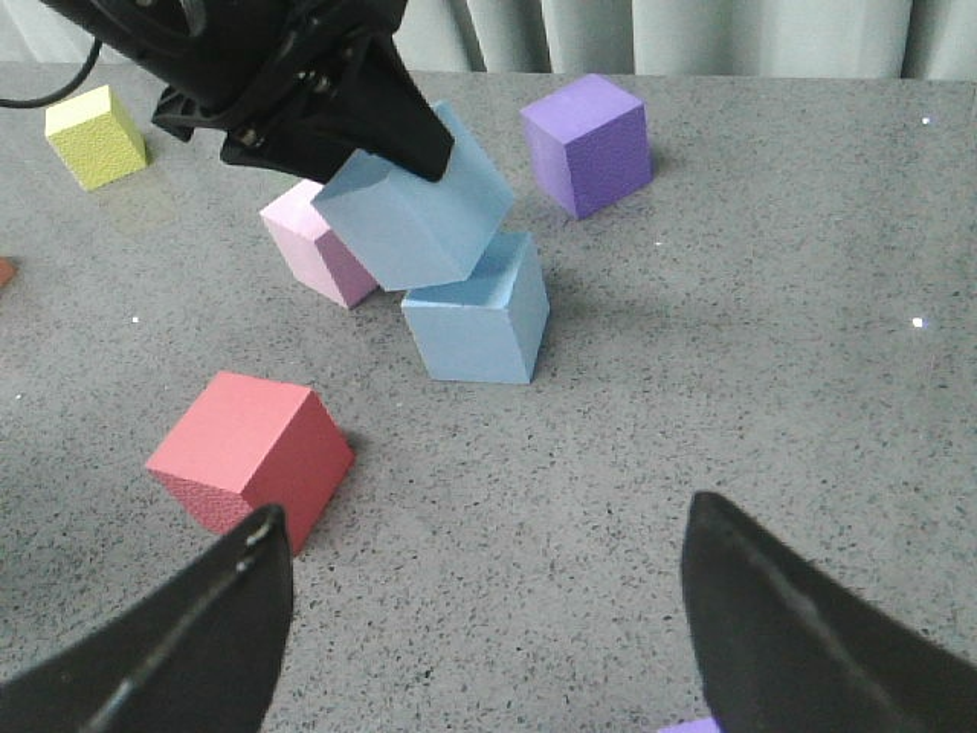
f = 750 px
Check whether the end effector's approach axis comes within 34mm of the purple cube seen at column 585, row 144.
No
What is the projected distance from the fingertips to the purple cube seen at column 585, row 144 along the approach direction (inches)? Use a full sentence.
The gripper's remaining advance to be level with the purple cube seen at column 585, row 144 is 15.2in.
